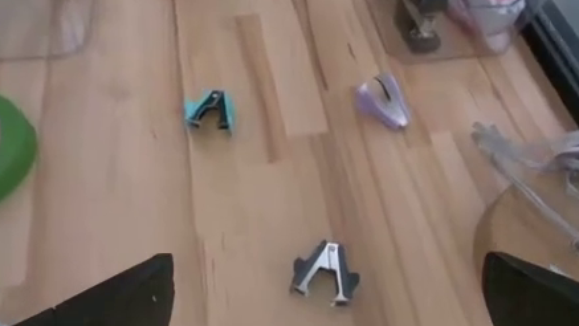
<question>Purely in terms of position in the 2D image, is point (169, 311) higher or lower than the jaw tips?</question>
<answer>Point (169, 311) is lower in the 2D image.</answer>
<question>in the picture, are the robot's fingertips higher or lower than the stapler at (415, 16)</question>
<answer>The robot's fingertips are lower in the picture.</answer>
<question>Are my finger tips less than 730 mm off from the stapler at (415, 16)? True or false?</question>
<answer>true</answer>
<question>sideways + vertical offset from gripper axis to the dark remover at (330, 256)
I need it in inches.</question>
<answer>Move the gripper 0.8 in right and 4.3 in down.</answer>
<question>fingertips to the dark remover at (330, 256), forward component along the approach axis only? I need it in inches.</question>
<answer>8.3 in ahead.</answer>
